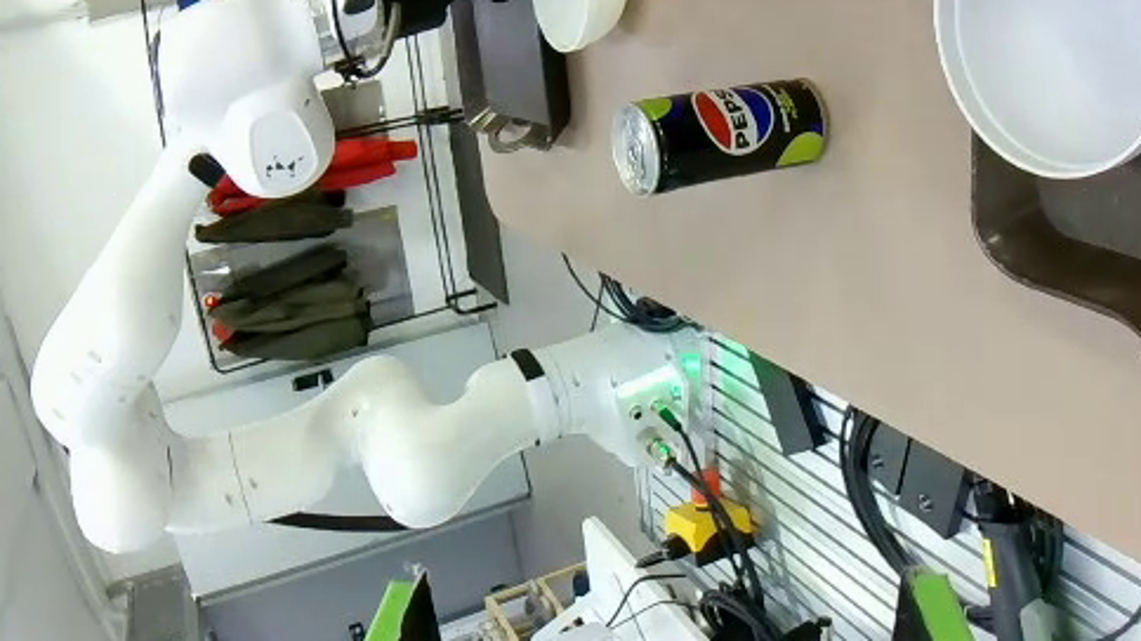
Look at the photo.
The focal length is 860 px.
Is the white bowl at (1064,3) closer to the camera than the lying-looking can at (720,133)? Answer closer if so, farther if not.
Closer
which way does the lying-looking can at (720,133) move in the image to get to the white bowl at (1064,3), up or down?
Up
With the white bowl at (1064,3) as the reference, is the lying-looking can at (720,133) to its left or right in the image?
Left
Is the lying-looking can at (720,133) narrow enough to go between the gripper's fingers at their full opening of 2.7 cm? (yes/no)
No
